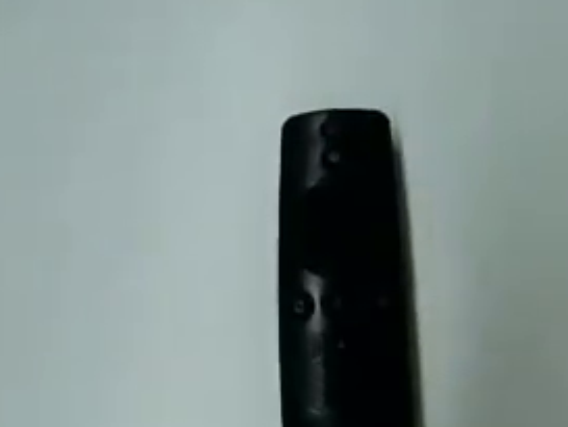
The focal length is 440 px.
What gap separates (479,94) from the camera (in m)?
0.157

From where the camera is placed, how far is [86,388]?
0.143 m

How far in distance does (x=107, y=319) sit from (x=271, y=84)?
0.366 ft

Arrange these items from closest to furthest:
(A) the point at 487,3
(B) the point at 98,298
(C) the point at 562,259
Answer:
(C) the point at 562,259
(B) the point at 98,298
(A) the point at 487,3

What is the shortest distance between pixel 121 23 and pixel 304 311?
0.189 meters

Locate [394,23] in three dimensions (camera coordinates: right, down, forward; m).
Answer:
(0.046, -0.085, 0.178)

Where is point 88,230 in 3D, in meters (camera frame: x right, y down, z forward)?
(-0.080, 0.005, 0.168)

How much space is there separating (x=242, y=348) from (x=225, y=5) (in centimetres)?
16.2

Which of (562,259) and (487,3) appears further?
(487,3)

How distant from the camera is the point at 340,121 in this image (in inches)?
5.24

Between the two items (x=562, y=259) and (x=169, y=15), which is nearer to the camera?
(x=562, y=259)

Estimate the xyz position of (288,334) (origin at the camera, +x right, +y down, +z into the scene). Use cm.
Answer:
(0.1, 3.3, 11.8)

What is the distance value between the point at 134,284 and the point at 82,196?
0.163ft

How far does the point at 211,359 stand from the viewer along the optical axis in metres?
0.139

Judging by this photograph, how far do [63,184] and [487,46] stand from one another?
0.194m

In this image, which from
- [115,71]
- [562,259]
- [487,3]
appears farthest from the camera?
[115,71]

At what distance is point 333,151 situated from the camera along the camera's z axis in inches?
5.14

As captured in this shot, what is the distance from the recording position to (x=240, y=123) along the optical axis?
0.171m

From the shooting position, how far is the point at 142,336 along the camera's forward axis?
0.481 feet

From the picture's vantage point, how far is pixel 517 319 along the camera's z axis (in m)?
0.124

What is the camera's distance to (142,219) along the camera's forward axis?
164mm

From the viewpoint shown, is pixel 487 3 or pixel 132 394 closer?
pixel 132 394
